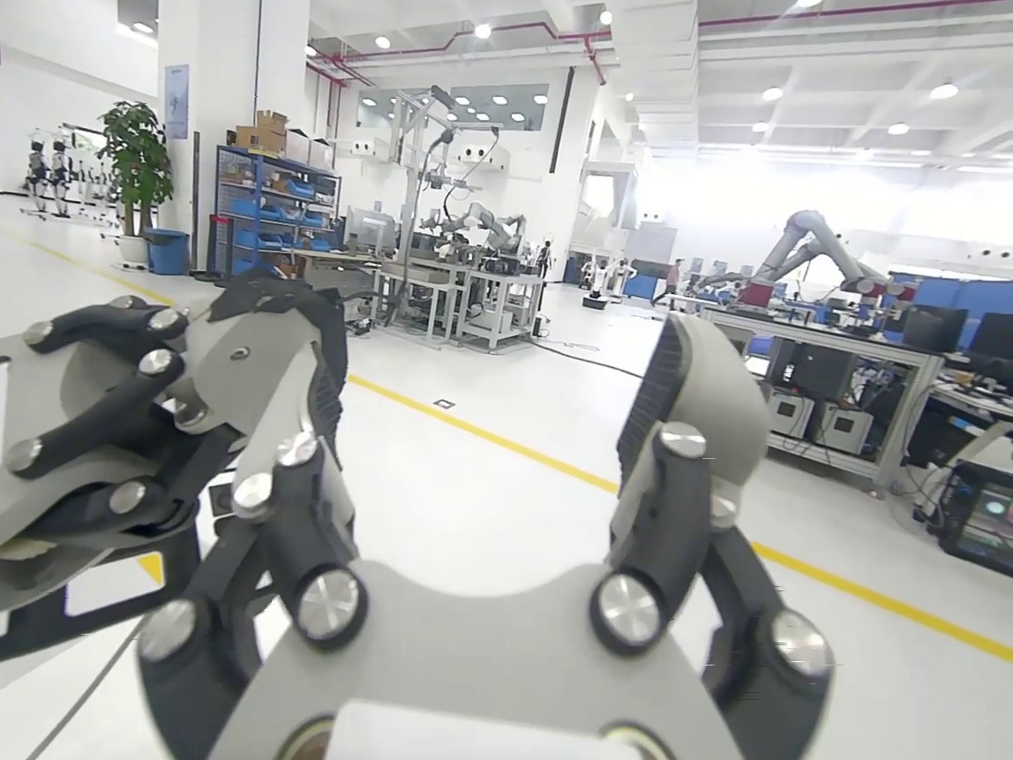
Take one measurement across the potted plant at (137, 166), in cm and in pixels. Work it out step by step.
Actual size ≈ 60.4 cm
Endpoints: (113, 174), (168, 156)
Size in pixels = sqrt((168 - 113)^2 + (174 - 156)^2) = 58 px
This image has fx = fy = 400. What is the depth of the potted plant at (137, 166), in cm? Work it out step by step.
Depth = focal length * actual size / size in pixels = 400 * 60.4 / 58 = 416.6 cm
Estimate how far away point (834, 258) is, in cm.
277.3
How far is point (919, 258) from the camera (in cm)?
556.8
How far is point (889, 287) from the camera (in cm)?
275.8
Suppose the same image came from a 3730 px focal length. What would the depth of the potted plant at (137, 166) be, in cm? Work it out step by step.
Depth = focal length * actual size / size in pixels = 3730 * 60.4 / 58 = 3884.3 cm
